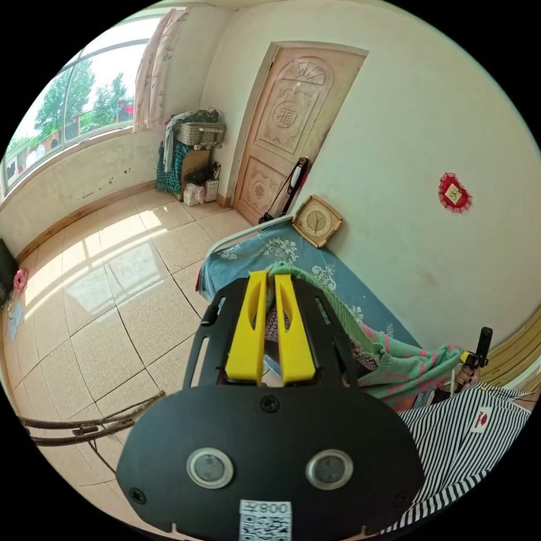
Seen from the camera, the spot at pixel column 177, row 280 lies at a depth of 1.4 m.
Seen from the camera, the spot at pixel column 326, row 147 lies at a depth of 1.1 m.
Seen from the camera, the spot at pixel column 340, row 257 lies at a depth of 1.4 m.
Seen from the camera, the spot at pixel column 276, row 238 lies at a depth of 1.3 m.
Seen from the camera, the spot at pixel column 176, row 242 lies at a depth of 1.7 m.
As the crow flies, the spot at pixel column 326, row 147 to the spot at pixel column 243, row 363 is 1.5 m.
